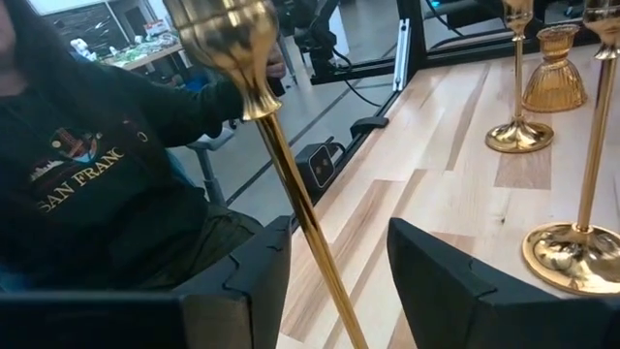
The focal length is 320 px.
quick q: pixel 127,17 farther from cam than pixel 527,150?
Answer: Yes
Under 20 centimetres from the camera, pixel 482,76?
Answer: No
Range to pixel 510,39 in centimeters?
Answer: About 60.7 centimetres
